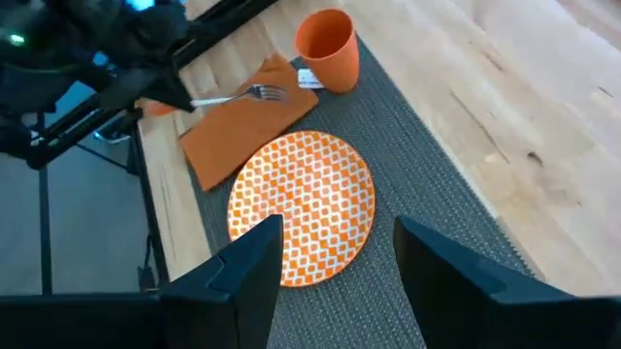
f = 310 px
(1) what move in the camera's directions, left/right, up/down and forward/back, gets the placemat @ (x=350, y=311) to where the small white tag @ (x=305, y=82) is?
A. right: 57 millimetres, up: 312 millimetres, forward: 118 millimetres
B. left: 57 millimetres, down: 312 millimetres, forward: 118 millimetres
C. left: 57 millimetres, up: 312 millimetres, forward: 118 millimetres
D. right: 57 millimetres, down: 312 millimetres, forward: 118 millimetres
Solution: C
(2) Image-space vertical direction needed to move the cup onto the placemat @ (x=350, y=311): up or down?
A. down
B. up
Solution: A
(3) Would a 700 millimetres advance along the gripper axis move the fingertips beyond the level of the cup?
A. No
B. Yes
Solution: B
